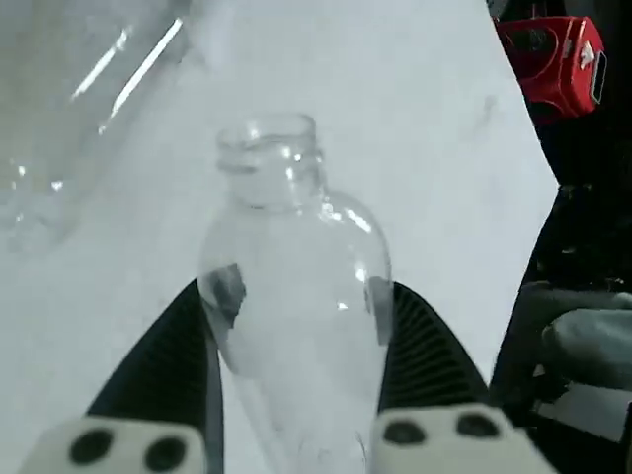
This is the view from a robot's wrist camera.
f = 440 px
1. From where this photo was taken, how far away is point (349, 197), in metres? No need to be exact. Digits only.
0.31
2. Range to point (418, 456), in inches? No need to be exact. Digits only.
2
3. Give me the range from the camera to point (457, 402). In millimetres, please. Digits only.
67
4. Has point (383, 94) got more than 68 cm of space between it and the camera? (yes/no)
No
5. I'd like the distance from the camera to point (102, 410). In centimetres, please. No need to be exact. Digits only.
6
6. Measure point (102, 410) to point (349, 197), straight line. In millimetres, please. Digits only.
257
